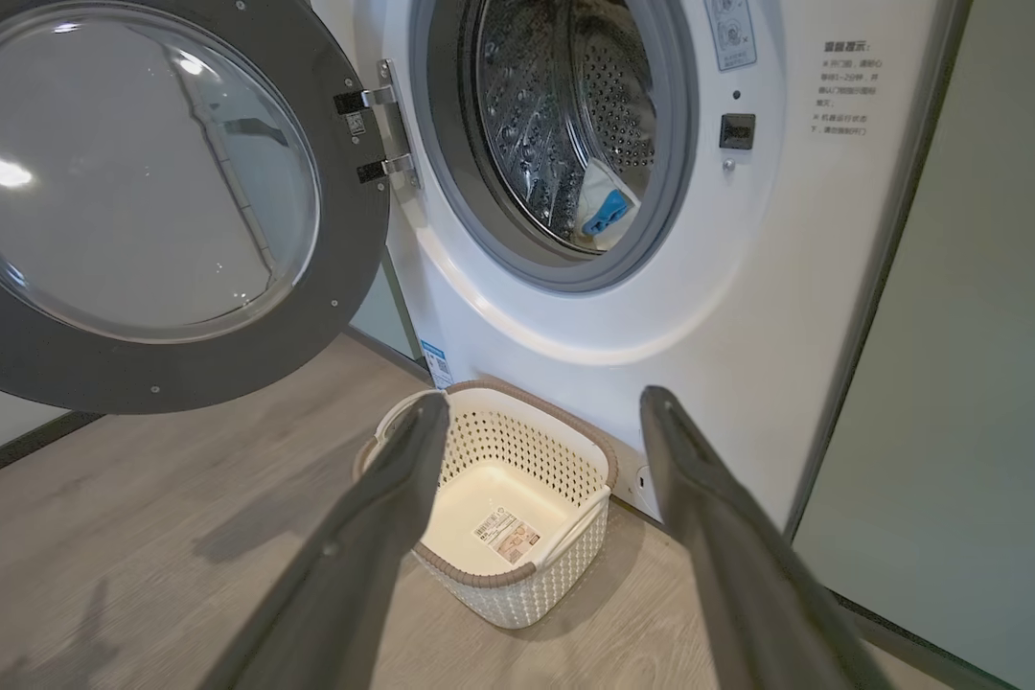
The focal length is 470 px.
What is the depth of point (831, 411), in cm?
33.7
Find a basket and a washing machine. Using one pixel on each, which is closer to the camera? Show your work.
Basket: pixel (529, 600), depth: about 43.3 cm
Washing machine: pixel (701, 315), depth: about 37.2 cm
Comparison: 37.2 < 43.3
Answer: washing machine
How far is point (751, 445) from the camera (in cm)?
40.2
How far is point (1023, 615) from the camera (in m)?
0.315
